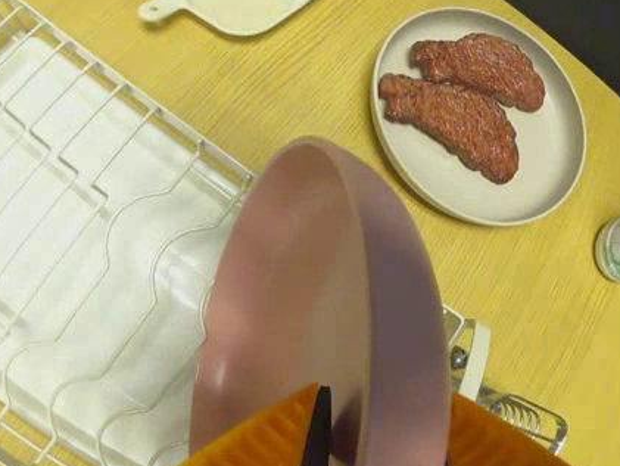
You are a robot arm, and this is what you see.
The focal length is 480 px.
- the warm wood-grain table near (595, 344) to the dish rack near (6, 211) dist: 49.2 cm.
- the round grey plate near (544, 160) range from camera: 37.9 cm.
- farther item, the surface at (270, 294) vs the dish rack near (6, 211): The dish rack near (6, 211).
